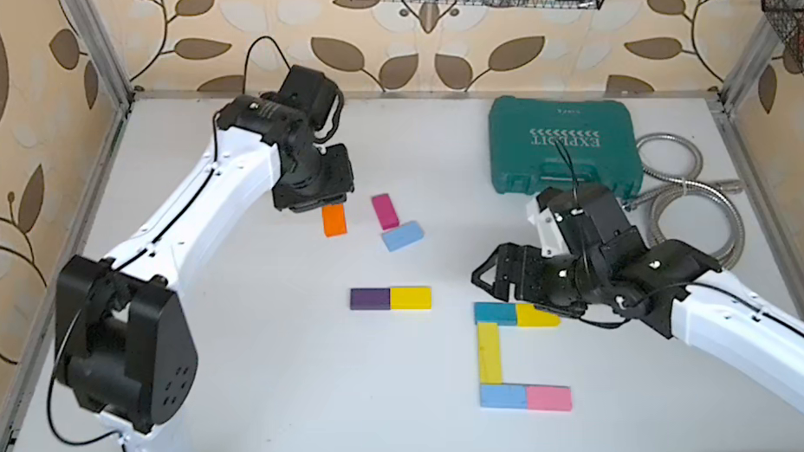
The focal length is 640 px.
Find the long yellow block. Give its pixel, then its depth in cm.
(490, 333), 91.9 cm
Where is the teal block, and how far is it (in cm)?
(483, 313), 95.4 cm
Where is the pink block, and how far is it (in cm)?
(541, 397), 85.2 cm
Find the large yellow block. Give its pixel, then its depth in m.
(413, 297), 0.946 m
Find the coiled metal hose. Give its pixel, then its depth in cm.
(699, 212), 104.7 cm
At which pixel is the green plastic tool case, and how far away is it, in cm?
(538, 145), 109.0 cm
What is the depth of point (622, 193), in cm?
104.8
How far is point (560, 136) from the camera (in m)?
1.095
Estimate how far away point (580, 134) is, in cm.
109.4
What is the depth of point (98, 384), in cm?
49.9
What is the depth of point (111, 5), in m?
1.122
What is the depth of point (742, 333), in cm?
51.5
